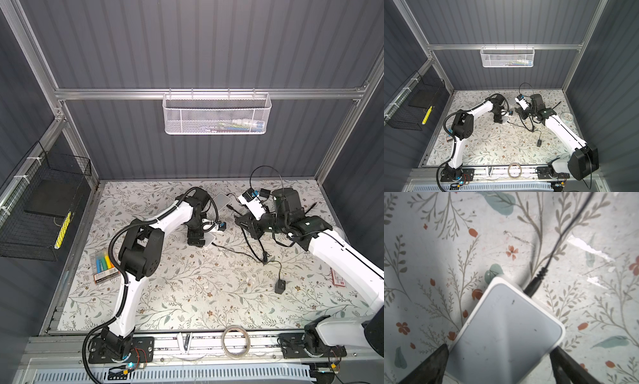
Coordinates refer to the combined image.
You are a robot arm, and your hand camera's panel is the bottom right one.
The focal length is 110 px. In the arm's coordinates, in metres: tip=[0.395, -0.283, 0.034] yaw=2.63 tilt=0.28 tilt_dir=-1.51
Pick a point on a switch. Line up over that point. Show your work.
Switch: pixel (505, 324)
Going straight down, the gripper lands at: (498, 350)
Offset right in the picture ≈ 0.006 m
Offset up in the picture ≈ 0.026 m
Picture right, in the arm's axes = (cos(yaw), sin(yaw)) = (cos(2.63), sin(2.63)) = (-0.872, 0.490)
Picture up, in the arm's axes = (-sin(yaw), cos(yaw)) = (-0.490, -0.872)
Move = offset right · picture right + offset up · picture up = 0.006 · (-0.872, 0.490) + 0.026 · (-0.490, -0.872) = (-0.018, -0.020) m
Target = tip + move = (0.395, -0.283) + (-0.018, -0.020) = (0.377, -0.303) m
Distance to move = √((-0.018)² + (-0.020)²) = 0.027 m
Already lined up (within 0.02 m)? 0.027 ≥ 0.02, so no
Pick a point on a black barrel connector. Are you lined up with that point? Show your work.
Black barrel connector: pixel (533, 286)
Going straight down, the gripper lands at: (498, 350)
Offset right in the picture ≈ 0.029 m
Offset up in the picture ≈ 0.051 m
Picture right, in the arm's axes = (cos(yaw), sin(yaw)) = (cos(2.63), sin(2.63)) = (-0.872, 0.490)
Picture up, in the arm's axes = (-sin(yaw), cos(yaw)) = (-0.490, -0.872)
Move = offset right · picture right + offset up · picture up = 0.029 · (-0.872, 0.490) + 0.051 · (-0.490, -0.872) = (-0.050, -0.030) m
Target = tip + move = (0.395, -0.283) + (-0.050, -0.030) = (0.345, -0.313) m
Distance to move = √((-0.050)² + (-0.030)²) = 0.058 m
Lined up (within 0.02 m)? 0.058 ≥ 0.02, so no
